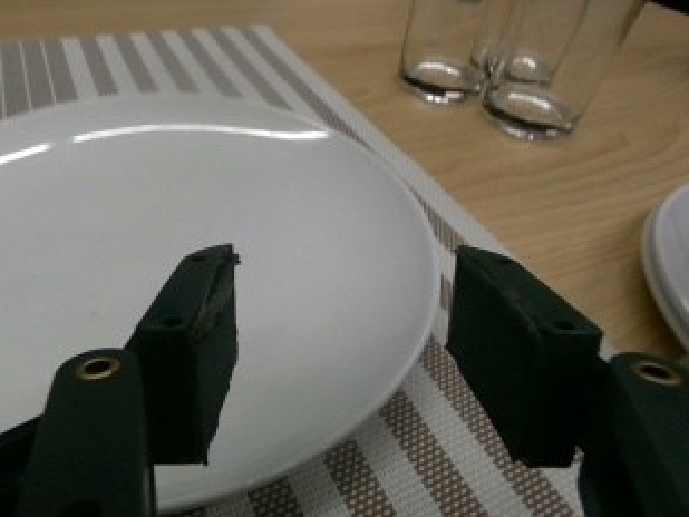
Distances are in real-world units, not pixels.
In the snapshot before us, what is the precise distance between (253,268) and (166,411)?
0.365 feet

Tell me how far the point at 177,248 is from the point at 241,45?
22.2 centimetres

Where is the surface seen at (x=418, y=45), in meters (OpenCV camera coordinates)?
(0.045, -0.133, 0.307)

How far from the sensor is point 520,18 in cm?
26.8

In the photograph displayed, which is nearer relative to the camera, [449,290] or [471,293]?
[471,293]

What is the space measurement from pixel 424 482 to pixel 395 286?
64 millimetres

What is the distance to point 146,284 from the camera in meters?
0.164

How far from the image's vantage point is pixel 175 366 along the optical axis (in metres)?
0.067

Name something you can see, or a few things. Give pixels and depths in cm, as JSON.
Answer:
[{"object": "plate", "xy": [81, 246], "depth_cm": 17.2}]

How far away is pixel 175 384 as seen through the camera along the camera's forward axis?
2.67 inches

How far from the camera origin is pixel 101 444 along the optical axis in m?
0.049

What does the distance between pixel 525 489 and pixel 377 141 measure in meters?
0.185

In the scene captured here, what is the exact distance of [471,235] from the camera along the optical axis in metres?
0.221

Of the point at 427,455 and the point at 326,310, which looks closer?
the point at 427,455

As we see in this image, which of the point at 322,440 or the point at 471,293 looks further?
the point at 322,440

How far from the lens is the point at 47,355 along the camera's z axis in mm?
138

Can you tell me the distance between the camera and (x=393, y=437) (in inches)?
5.68

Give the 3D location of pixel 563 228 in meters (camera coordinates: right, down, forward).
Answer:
(0.101, -0.014, 0.235)
